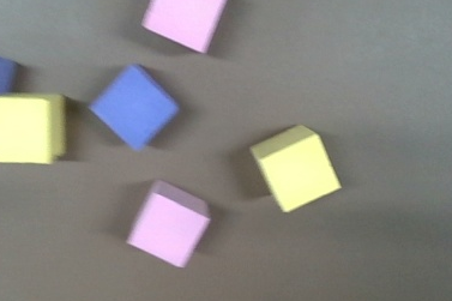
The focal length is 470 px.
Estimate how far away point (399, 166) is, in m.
0.514
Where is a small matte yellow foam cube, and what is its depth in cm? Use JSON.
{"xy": [293, 161], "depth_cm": 44.7}
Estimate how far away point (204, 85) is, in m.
0.497
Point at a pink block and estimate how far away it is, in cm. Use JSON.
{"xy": [187, 5], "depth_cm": 42.2}
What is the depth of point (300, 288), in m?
0.545
